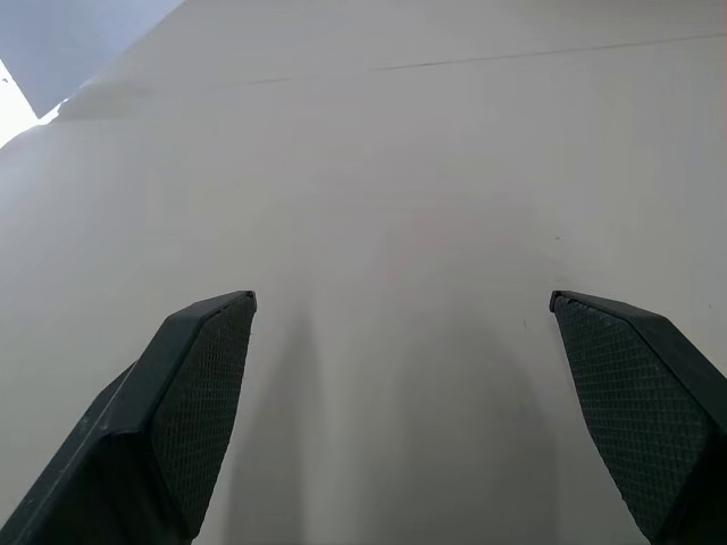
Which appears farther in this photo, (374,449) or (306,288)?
(306,288)

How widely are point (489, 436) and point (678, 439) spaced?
0.043 m

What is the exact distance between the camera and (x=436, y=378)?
0.372ft

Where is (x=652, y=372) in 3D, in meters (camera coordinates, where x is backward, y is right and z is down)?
(-0.067, 0.044, 0.015)

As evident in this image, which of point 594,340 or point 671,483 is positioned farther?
point 594,340

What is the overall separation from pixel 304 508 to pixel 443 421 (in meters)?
0.036

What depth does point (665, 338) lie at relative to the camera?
0.070m

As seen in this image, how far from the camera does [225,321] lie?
8.5cm

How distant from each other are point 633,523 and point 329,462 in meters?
0.062

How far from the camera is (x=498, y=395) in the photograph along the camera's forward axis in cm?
10.6

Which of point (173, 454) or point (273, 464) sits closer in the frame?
point (173, 454)

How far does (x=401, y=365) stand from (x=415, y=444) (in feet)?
0.070

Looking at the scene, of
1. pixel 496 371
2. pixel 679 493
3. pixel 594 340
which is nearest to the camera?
pixel 679 493

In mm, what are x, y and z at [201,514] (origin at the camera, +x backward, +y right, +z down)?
(-71, -26, 38)

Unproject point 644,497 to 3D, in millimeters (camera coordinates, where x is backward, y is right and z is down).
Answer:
(-68, 43, 35)

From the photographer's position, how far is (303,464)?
0.336 ft

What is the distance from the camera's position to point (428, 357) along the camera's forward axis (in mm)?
118

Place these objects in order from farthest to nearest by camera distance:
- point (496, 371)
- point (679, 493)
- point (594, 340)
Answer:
1. point (496, 371)
2. point (594, 340)
3. point (679, 493)

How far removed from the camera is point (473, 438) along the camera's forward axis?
0.101 m

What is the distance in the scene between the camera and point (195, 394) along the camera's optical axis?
0.230 ft

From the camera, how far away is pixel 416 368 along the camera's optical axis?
116 mm

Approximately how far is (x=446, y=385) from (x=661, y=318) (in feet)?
0.167
